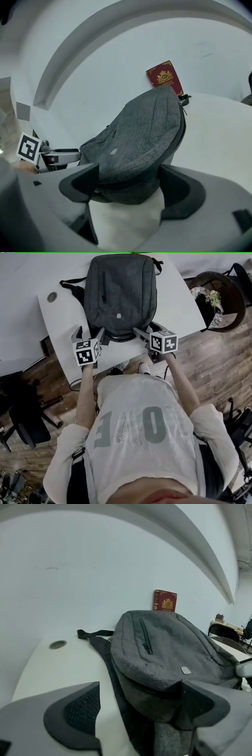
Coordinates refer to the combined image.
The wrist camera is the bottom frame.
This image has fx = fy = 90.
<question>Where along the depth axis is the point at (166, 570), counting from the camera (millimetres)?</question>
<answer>Maybe 516 millimetres.</answer>
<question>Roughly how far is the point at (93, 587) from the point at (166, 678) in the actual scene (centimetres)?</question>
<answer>Around 43.0 centimetres.</answer>
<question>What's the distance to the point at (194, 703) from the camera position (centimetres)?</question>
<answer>Around 4.8 centimetres.</answer>
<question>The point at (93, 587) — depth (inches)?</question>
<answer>Close to 15.1 inches.</answer>
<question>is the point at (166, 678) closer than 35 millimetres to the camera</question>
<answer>no</answer>
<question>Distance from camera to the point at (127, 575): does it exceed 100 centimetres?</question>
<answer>no</answer>
